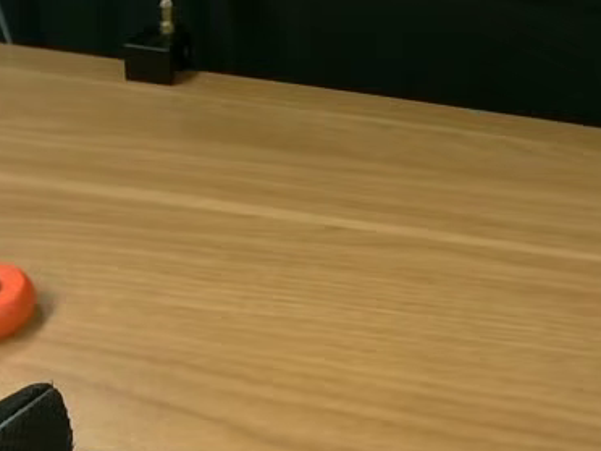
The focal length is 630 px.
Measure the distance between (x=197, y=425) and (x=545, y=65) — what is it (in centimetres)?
54.8

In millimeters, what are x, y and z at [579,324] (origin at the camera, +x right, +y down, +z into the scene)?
(161, 57, 350)

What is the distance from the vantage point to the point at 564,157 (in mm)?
529

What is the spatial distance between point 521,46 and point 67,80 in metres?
0.456

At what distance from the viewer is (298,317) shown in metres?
0.344

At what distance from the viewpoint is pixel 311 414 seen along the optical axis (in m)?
0.290

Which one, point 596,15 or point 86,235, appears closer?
point 86,235

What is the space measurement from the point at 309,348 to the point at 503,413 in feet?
0.328

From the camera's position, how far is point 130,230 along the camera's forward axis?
1.312 ft

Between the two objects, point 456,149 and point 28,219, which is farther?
point 456,149

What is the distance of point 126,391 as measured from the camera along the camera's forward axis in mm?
297

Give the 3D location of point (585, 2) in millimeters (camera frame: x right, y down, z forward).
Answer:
(294, -230, 608)

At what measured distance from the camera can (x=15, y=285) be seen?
32.2 centimetres

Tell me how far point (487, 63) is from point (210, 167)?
358 mm

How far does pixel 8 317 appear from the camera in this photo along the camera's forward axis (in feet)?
1.026

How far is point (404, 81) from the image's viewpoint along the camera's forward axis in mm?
697

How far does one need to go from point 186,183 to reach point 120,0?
0.350 m

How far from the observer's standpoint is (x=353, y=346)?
327 mm

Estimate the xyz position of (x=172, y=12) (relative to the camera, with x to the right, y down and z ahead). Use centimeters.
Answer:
(-12.2, -20.5, 60.5)

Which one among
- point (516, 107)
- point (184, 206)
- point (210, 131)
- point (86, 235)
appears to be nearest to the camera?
point (86, 235)

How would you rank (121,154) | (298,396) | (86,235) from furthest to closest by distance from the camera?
(121,154)
(86,235)
(298,396)

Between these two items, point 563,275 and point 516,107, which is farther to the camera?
point 516,107

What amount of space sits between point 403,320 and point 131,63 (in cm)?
38.2
